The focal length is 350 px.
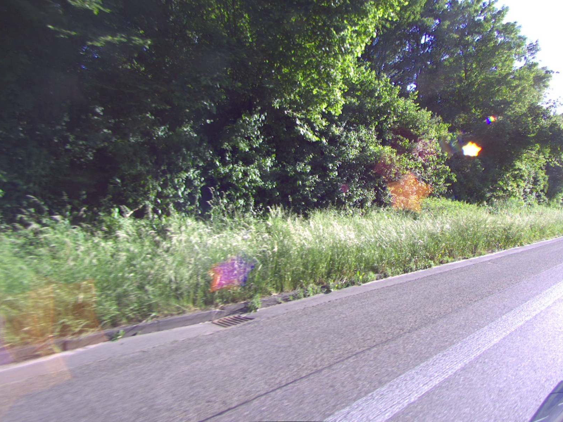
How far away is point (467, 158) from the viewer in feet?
69.3

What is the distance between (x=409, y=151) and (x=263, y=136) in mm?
7300

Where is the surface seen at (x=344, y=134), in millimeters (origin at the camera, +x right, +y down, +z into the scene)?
(2358, -2738, 12882)

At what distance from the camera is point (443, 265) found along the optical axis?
9.41m

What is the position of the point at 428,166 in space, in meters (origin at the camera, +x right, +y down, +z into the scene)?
(7.21, -2.09, 16.84)

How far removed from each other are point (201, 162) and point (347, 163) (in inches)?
250

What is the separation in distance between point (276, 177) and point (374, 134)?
5511 mm

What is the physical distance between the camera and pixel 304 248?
266 inches

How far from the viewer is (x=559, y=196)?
42895mm

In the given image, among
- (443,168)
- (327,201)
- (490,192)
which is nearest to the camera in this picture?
(327,201)

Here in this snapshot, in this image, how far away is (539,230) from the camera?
56.0 feet

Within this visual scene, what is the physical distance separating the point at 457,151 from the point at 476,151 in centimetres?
443

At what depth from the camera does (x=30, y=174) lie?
7.05 metres

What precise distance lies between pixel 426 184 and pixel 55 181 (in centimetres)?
1439

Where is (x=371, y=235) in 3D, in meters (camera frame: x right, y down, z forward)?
(2.13, 0.55, 8.20)

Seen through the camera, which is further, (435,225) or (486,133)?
(486,133)

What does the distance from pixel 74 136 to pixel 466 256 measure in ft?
37.3

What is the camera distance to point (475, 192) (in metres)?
22.4

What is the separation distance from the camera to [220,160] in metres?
9.84

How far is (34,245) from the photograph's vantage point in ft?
19.5

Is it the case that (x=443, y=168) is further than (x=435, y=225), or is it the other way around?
(x=443, y=168)

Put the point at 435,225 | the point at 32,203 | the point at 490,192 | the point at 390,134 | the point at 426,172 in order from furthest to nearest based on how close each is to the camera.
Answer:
the point at 490,192, the point at 426,172, the point at 390,134, the point at 435,225, the point at 32,203

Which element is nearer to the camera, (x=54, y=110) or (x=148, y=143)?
(x=54, y=110)
